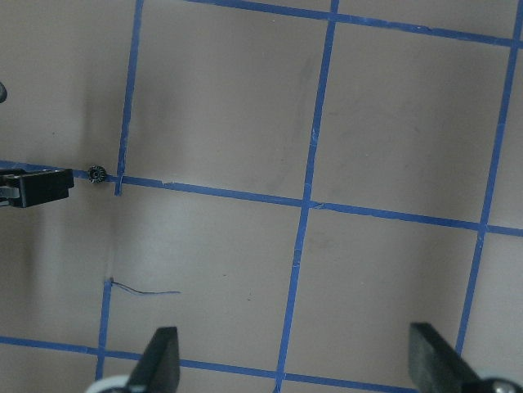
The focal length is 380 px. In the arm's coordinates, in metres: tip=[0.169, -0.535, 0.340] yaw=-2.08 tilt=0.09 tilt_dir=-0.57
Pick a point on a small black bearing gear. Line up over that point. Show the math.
Small black bearing gear: pixel (96, 173)
Where the gripper would land: (272, 233)
Offset right in the image ~ -0.227 m
Offset up in the image ~ 0.083 m
Image right, in the arm's axes = (cos(yaw), sin(yaw)) = (cos(-2.08), sin(-2.08)) = (-0.487, -0.873)
Image up, in the arm's axes = (-sin(yaw), cos(yaw)) = (0.873, -0.487)
Move = offset right * image right + offset up * image up = -0.227 * (-0.487, -0.873) + 0.083 * (0.873, -0.487) = (0.183, 0.158) m
New position = tip + move = (0.169, -0.535) + (0.183, 0.158) = (0.352, -0.377) m
Length of the move = sqrt(0.183**2 + 0.158**2) = 0.242 m
Lined up before moving (within 0.02 m)? 0.242 >= 0.02, so no
